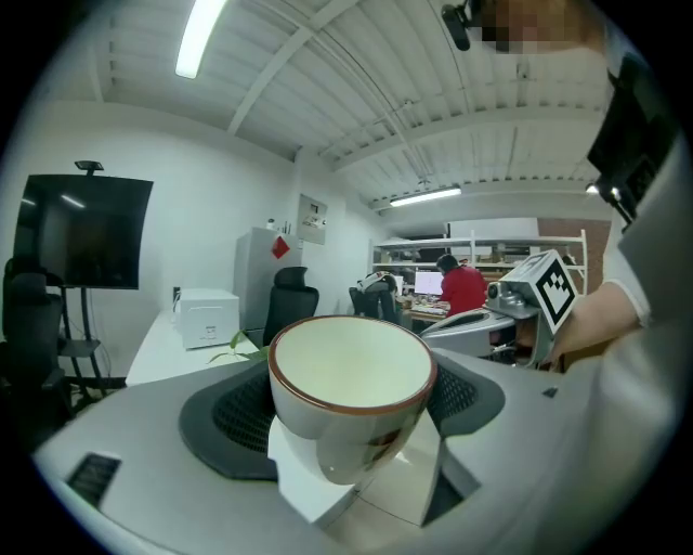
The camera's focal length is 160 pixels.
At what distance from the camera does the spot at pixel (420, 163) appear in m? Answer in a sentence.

I'd say 2.05 meters.

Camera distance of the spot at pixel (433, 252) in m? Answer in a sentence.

It's about 4.35 meters away.

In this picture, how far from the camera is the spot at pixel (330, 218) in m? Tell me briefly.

2.26 meters or so.

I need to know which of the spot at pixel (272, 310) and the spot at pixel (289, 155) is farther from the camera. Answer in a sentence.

It's the spot at pixel (289, 155).

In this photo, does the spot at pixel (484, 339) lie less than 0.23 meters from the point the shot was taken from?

Yes.

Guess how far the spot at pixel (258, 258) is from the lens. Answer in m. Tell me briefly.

1.19 meters or so.

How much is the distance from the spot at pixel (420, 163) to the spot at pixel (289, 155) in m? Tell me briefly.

Around 1.89 meters.

